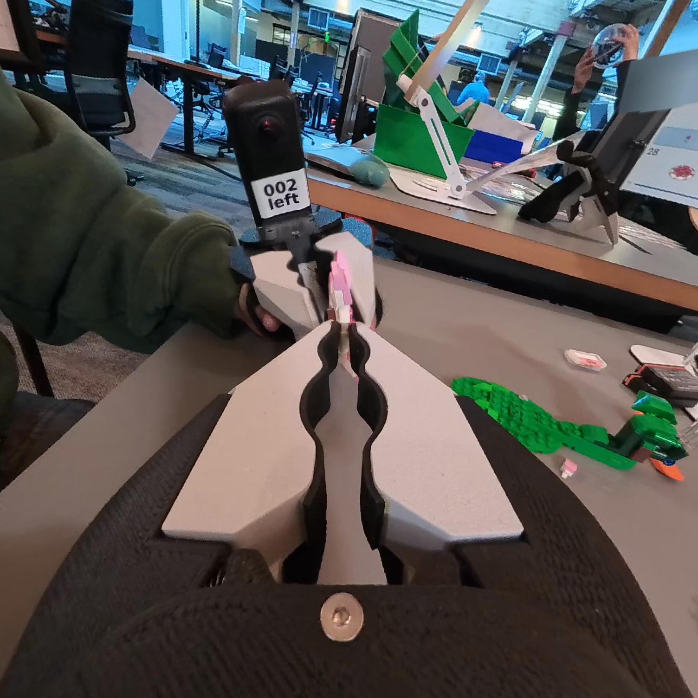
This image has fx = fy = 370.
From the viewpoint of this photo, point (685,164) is 382 mm away.
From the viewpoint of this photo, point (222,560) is 60 mm away.
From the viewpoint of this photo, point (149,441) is 216 mm away.
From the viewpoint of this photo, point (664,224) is 2485 mm away.
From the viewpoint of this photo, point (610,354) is 457 mm away.
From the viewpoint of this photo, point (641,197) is 2612 mm away.
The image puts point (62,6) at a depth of 2054 mm.
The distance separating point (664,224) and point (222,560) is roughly 3305 mm.
